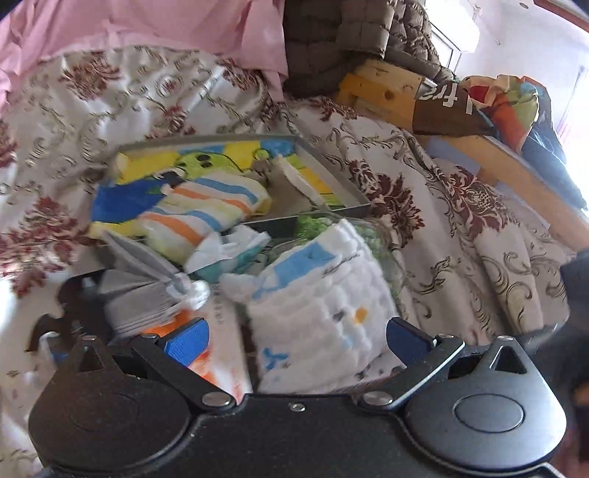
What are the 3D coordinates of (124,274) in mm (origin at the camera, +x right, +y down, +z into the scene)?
(-132, 16, 180)

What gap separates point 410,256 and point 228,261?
0.27m

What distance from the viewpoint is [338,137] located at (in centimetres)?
51.0

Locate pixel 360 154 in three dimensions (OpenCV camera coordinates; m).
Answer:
(0.112, -0.177, 0.465)

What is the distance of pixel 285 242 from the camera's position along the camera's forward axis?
27.7cm

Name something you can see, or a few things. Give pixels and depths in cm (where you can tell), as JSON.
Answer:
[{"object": "folded white quilted cloth", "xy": [316, 305], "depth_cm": 19.8}, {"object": "draped pink sheet", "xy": [147, 29]}]

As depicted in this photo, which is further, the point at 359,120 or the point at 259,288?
the point at 359,120

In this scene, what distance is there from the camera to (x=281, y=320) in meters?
0.20

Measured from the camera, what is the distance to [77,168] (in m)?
0.32

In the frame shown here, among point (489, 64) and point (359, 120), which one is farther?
point (489, 64)

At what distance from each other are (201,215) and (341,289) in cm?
15.3

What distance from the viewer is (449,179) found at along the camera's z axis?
0.43 m

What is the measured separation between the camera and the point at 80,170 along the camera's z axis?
0.32 m

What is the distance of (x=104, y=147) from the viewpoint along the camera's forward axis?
1.172ft

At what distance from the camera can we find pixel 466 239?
0.37m

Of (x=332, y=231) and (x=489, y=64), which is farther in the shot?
(x=489, y=64)

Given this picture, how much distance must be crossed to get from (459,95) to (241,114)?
0.48 meters

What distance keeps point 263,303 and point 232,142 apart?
0.38 metres
